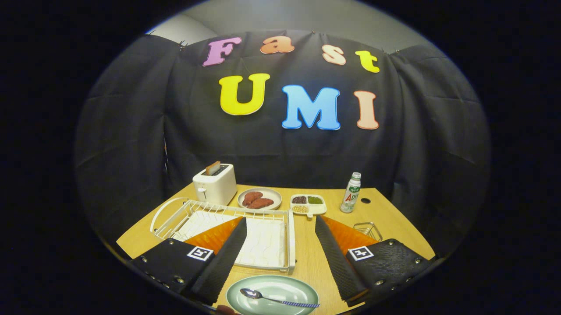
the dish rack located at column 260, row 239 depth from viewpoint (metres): 0.398
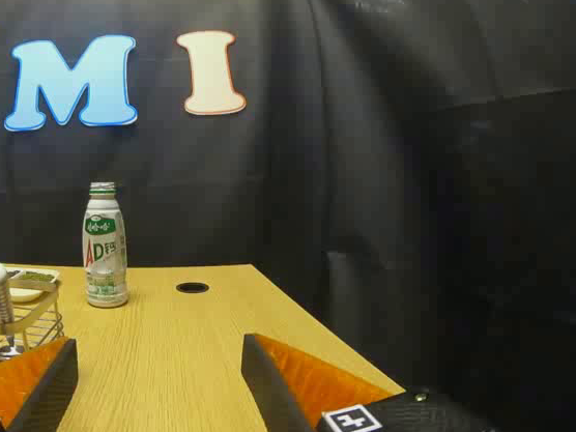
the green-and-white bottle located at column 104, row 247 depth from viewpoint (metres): 0.389
